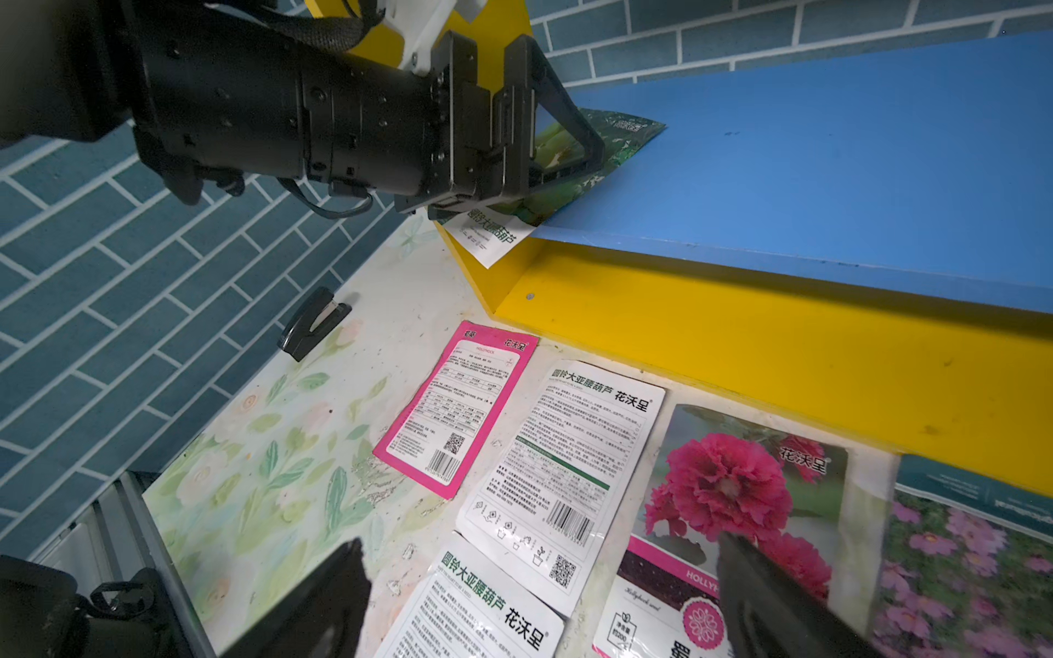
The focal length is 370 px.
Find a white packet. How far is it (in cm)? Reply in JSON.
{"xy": [535, 515], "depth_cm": 29.0}
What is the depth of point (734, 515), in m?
0.248
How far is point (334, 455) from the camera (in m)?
0.400
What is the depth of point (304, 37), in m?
0.154
